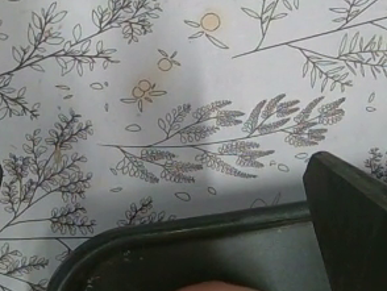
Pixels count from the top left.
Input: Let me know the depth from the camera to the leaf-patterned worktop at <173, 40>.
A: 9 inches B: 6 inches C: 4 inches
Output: A
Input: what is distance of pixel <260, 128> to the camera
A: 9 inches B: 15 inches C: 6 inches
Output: A
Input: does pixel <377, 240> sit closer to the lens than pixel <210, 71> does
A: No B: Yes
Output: B
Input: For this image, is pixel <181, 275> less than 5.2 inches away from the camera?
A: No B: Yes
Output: A
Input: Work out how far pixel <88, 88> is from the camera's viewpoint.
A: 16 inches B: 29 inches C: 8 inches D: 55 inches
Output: C
